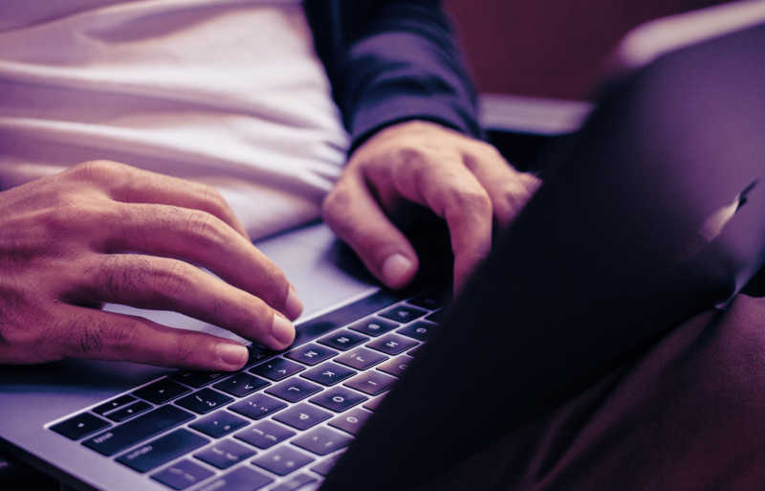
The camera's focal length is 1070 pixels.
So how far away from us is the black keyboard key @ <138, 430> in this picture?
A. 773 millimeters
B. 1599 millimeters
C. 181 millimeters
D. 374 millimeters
D
